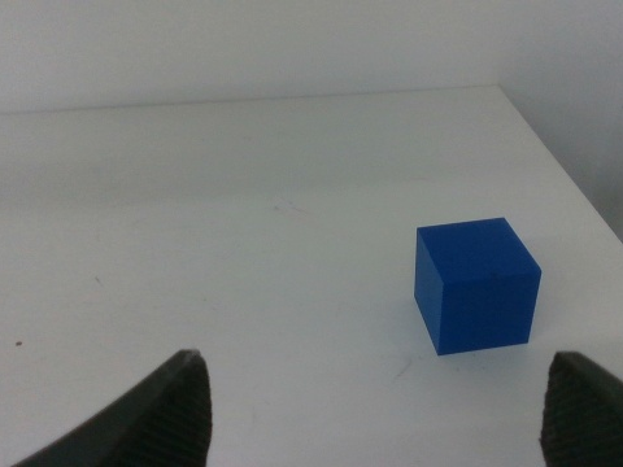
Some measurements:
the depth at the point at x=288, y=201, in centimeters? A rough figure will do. Roughly 45 cm.
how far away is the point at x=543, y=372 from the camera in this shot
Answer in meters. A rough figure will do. Maybe 0.30 m.
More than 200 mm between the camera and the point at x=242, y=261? Yep
